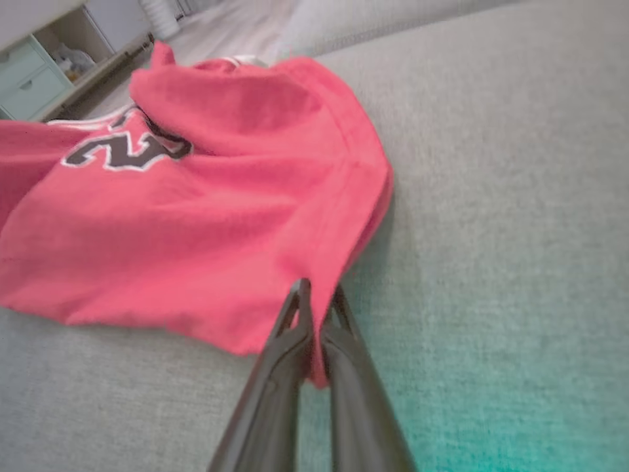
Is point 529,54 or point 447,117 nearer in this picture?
point 447,117

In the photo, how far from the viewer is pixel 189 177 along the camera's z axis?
7.13 inches

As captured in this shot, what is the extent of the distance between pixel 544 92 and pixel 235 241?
0.536ft

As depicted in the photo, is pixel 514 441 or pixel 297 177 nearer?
pixel 514 441

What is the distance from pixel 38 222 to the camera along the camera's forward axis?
167 millimetres

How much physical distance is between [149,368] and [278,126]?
0.147 metres

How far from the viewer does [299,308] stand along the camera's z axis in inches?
3.67

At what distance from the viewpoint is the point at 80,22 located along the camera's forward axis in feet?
6.978

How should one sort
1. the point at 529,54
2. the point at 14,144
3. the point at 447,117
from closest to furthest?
the point at 447,117, the point at 529,54, the point at 14,144

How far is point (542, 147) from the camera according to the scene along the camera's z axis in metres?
0.134

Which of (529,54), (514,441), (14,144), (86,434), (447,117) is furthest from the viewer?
(14,144)

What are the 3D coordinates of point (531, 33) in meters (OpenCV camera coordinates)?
(0.135, -0.126, 0.206)

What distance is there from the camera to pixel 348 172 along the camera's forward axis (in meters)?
0.139

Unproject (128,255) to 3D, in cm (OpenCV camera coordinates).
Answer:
(-9.2, 1.0, 15.7)

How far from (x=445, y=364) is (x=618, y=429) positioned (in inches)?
1.67

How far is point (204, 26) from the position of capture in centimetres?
272.0

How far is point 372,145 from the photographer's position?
0.514 feet

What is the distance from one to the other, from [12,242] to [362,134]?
0.644 ft

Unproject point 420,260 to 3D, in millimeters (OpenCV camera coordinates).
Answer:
(39, 9, 118)

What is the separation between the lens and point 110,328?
0.489 feet

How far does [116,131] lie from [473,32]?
25.9 centimetres

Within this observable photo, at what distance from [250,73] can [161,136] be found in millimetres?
70

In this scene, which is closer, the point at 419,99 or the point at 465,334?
the point at 465,334
